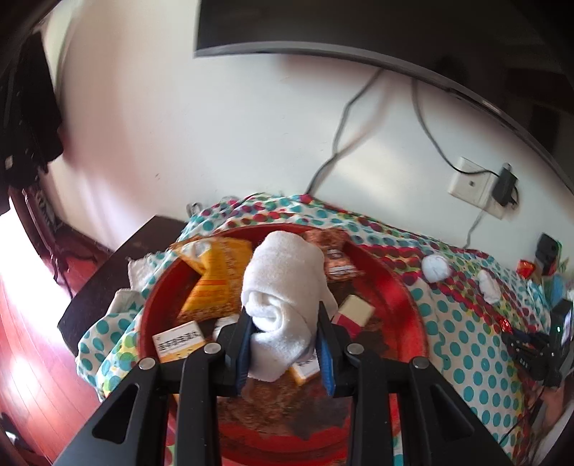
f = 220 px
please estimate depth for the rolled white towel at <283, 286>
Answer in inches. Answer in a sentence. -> The rolled white towel at <283, 286> sits about 3.8 inches away.
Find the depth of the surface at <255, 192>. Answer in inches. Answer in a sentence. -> The camera is 19.7 inches from the surface at <255, 192>.
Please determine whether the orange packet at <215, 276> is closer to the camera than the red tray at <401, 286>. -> Yes
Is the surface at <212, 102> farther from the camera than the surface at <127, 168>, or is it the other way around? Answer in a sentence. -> The surface at <127, 168> lies farther out.
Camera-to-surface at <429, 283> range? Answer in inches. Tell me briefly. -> Close to 12.4 inches.
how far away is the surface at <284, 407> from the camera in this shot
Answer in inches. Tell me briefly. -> Roughly 6.9 inches.
